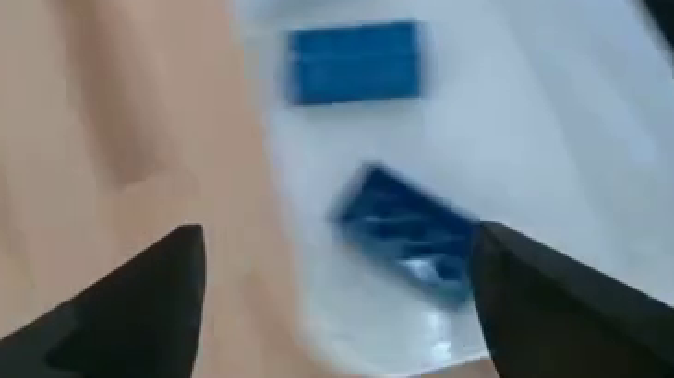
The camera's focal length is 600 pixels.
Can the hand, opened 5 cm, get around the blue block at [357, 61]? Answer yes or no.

Yes

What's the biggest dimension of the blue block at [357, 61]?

Around 5.8 cm

